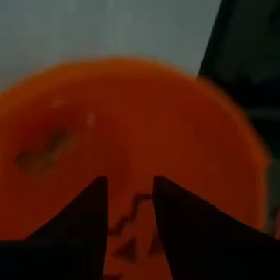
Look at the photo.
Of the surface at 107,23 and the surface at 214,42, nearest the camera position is the surface at 107,23.
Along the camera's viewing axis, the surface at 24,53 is 16.4 cm out.
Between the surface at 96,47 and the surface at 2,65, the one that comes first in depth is the surface at 2,65.
